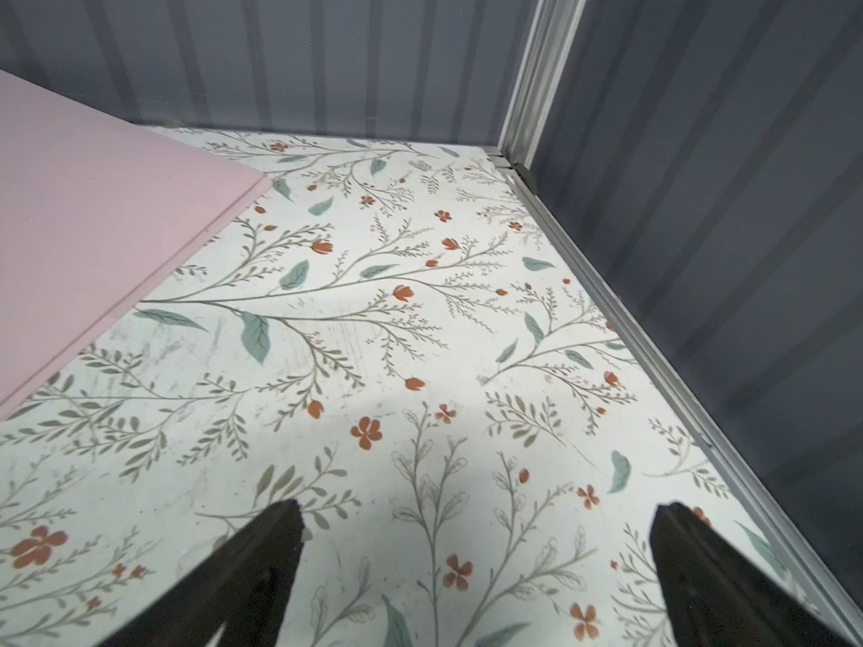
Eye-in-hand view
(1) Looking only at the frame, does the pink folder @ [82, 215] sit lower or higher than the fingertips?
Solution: In the frame, the pink folder @ [82, 215] appears higher than the fingertips.
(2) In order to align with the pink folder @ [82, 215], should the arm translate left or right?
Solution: Left, I think.
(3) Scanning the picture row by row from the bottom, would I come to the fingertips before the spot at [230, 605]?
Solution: No.
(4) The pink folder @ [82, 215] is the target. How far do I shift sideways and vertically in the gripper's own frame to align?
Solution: Shift 26.3 centimeters left and 3.2 centimeters up.
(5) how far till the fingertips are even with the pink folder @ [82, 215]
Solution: Estimated 17.8 centimeters.
